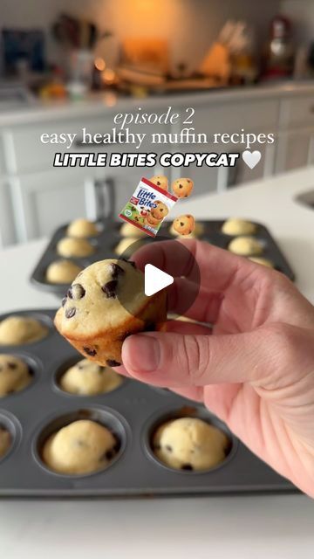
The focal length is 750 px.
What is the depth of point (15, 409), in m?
0.535
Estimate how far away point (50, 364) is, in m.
0.580
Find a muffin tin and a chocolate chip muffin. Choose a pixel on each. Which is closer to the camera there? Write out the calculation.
Muffin tin: at (114, 238), depth ≈ 69.1 cm
Chocolate chip muffin: at (108, 310), depth ≈ 39.5 cm
Comparison: 39.5 < 69.1
Closer: chocolate chip muffin
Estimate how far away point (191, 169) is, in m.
0.400
